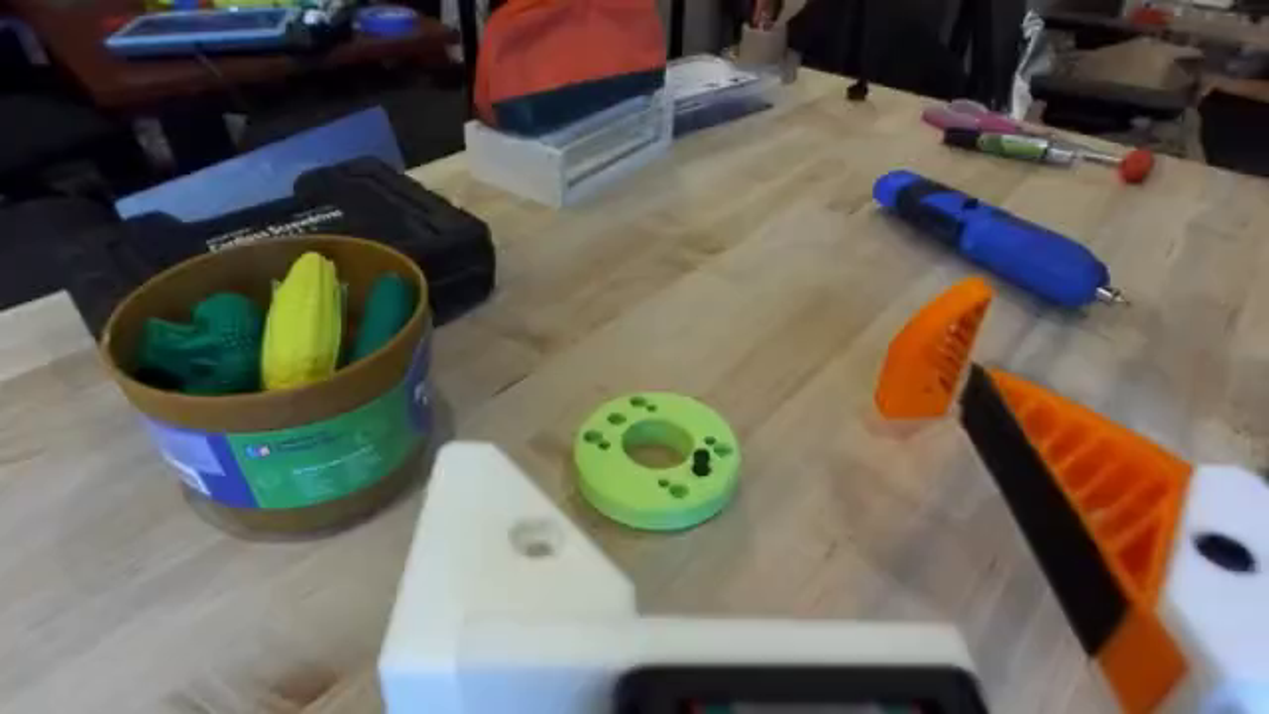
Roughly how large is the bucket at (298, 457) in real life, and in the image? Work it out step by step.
Physical size ≈ 15.0 cm
Opposite edges: (265, 242), (265, 534)
Size in pixels = 534 - 242 = 292 px
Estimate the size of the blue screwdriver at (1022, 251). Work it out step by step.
Physical size ≈ 21.3 cm
Opposite edges: (878, 179), (1124, 302)
Size in pixels = sqrt((1124 - 878)^2 + (302 - 179)^2) = 275 px
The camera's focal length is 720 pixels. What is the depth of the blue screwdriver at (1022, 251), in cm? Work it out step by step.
Depth = focal length * physical size / size in pixels = 720 * 21.3 / 275 = 55.8 cm
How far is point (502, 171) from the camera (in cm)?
65.6
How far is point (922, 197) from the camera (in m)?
0.603
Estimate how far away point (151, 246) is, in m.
0.444
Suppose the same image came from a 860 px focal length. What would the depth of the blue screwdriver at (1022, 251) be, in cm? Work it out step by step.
Depth = focal length * physical size / size in pixels = 860 * 21.3 / 275 = 66.6 cm
